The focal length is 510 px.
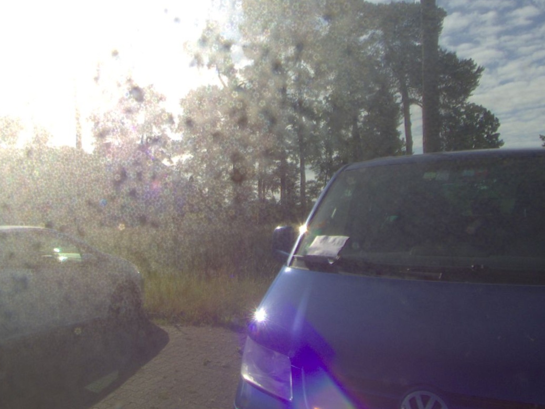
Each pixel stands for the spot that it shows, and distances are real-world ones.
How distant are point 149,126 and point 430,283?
5766 centimetres

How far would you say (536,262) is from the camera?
2524 mm

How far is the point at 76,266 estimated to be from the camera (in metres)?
6.20

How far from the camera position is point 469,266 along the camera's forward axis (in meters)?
2.48

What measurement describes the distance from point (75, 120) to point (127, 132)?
29779mm

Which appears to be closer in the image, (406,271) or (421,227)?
(406,271)

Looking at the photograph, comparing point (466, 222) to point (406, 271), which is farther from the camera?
point (466, 222)

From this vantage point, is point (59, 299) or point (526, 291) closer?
point (526, 291)

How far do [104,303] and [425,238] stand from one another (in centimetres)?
442

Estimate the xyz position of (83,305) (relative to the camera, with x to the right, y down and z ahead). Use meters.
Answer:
(-2.41, 1.24, 6.25)

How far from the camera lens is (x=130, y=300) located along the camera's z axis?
23.4 feet

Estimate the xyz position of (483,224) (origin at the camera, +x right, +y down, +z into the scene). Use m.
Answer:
(2.03, 0.20, 5.43)

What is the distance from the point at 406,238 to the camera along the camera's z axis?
13.0 feet

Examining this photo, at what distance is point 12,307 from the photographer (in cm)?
526

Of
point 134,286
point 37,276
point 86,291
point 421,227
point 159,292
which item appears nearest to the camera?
point 421,227

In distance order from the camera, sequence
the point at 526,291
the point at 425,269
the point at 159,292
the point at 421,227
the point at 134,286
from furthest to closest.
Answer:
the point at 159,292, the point at 134,286, the point at 421,227, the point at 425,269, the point at 526,291

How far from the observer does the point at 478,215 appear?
5434 mm

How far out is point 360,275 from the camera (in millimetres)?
2674

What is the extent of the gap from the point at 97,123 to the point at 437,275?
63.3 metres

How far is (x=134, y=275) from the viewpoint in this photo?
23.6 ft

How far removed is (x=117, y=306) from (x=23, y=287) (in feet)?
5.63

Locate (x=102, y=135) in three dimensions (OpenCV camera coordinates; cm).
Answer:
(-2081, -816, 6062)

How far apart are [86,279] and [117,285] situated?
1.86 feet
